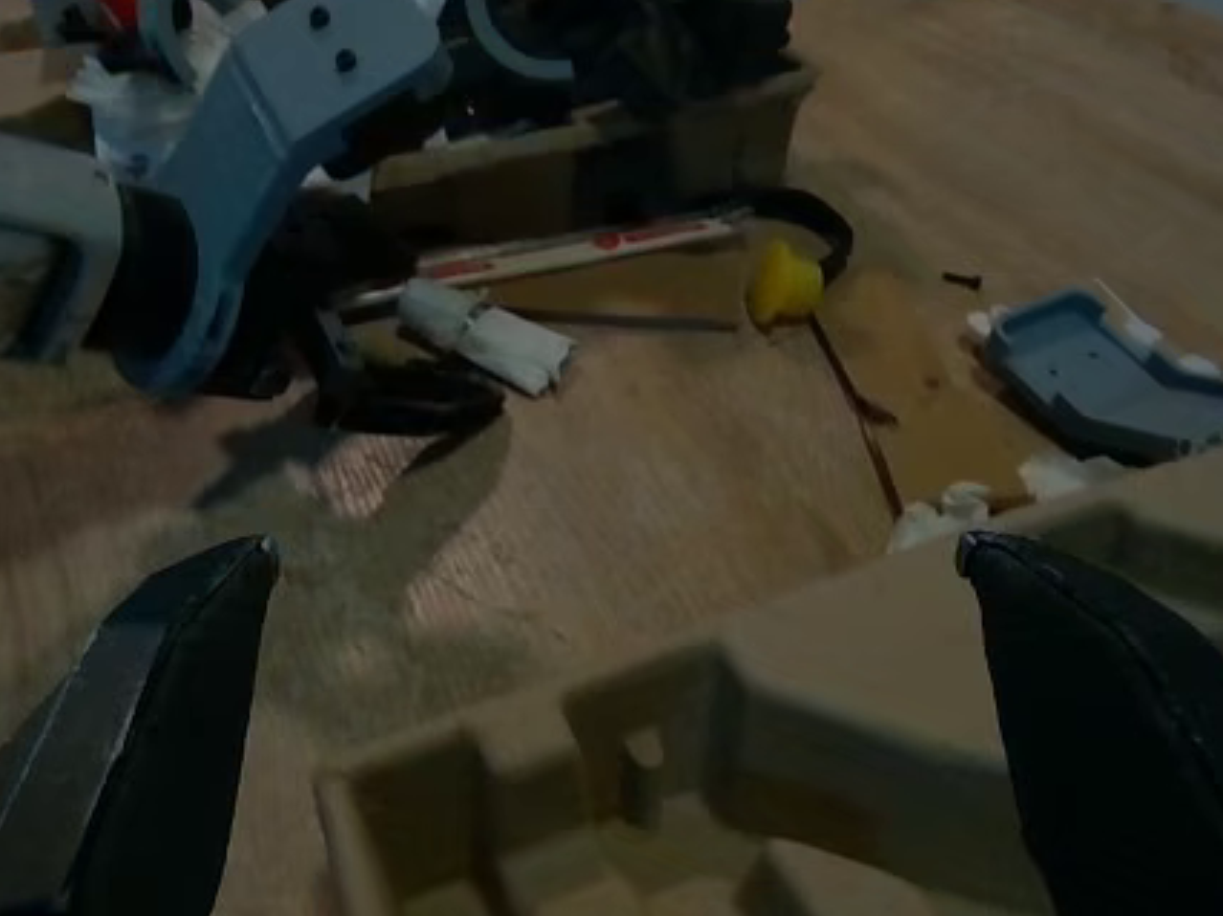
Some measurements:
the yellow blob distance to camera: 42 centimeters
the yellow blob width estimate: 3 centimeters
